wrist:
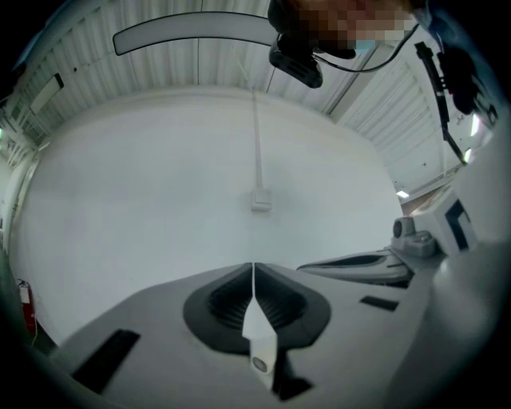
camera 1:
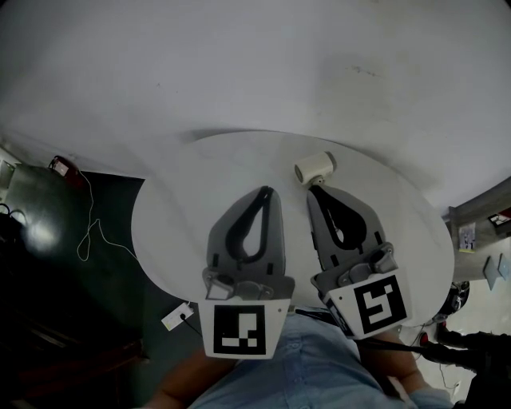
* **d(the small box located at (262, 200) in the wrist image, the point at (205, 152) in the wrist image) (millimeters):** 371
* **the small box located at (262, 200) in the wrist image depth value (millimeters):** 470
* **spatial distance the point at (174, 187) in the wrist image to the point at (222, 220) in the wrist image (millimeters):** 257
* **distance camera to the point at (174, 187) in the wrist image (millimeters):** 452
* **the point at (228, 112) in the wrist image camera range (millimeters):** 705
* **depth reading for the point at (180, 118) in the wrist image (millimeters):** 604
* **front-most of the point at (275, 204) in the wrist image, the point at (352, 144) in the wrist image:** point at (275, 204) in the wrist image
